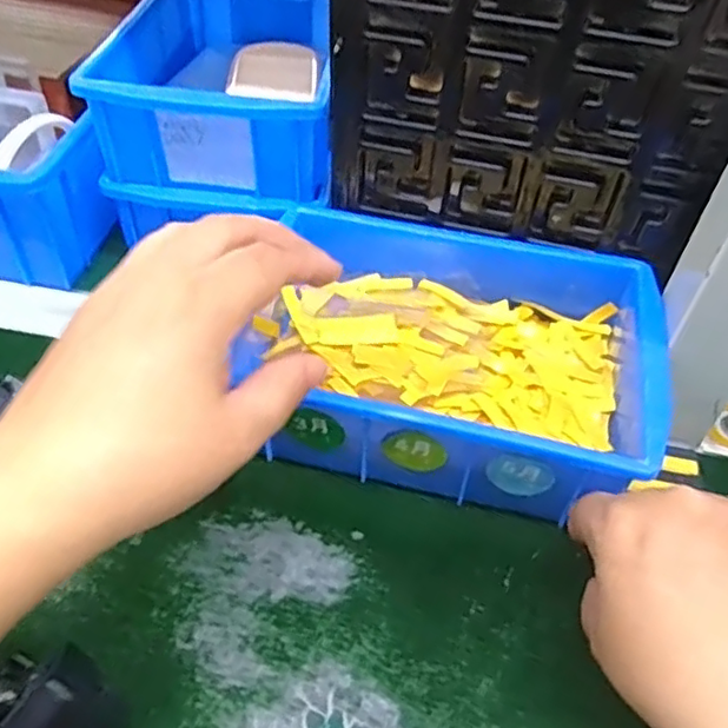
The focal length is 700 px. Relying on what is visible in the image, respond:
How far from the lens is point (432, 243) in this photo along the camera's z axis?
0.377 m

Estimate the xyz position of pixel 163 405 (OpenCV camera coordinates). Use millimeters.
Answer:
(-58, 12, 200)

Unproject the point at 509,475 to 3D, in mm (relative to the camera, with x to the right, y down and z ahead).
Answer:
(64, 49, 309)

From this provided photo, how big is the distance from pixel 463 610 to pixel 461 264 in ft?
0.592

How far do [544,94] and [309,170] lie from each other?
13.1 centimetres

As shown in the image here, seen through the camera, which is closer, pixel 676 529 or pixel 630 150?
pixel 676 529

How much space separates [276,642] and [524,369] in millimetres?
178

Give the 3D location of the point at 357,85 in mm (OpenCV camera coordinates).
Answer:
(-3, -132, 331)

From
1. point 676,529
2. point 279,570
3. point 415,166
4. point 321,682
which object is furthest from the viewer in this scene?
point 415,166

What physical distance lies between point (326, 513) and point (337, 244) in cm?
15.0

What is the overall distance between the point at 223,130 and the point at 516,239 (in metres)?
0.166

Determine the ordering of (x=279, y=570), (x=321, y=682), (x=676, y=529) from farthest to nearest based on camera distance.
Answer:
(x=279, y=570), (x=321, y=682), (x=676, y=529)

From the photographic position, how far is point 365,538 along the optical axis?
322mm

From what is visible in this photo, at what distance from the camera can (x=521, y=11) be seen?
0.287 m

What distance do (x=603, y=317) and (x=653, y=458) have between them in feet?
0.396

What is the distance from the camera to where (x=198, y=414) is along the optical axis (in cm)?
20.6

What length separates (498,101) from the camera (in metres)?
0.321

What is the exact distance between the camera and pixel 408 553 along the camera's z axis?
31.9 centimetres

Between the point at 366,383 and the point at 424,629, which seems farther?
the point at 366,383

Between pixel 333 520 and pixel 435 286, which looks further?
pixel 435 286

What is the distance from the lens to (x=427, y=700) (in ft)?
0.898

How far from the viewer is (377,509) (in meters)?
0.335

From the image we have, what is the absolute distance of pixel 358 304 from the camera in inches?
15.11
